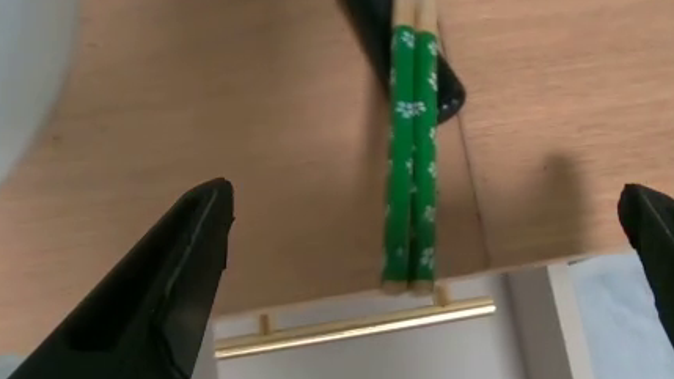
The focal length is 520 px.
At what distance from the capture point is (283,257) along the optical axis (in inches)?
7.31

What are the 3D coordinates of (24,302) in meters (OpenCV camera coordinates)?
(-0.112, 0.041, 0.196)

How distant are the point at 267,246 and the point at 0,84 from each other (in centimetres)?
9.2

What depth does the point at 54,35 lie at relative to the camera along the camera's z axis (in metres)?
0.18

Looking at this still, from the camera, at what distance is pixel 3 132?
163 mm

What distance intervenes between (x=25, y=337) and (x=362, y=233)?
0.420ft

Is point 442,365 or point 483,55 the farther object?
point 442,365

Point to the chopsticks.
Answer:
(412, 164)

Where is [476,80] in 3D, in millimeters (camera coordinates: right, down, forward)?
(55, -43, 199)

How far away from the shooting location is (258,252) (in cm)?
18.6

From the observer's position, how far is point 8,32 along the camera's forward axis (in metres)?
0.16

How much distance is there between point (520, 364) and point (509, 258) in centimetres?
43.6

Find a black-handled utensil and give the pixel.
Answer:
(363, 7)

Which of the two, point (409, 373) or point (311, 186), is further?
point (409, 373)

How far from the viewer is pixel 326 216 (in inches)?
7.41

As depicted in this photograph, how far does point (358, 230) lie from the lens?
190mm

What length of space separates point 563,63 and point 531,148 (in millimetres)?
37

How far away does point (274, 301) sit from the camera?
18.3 cm
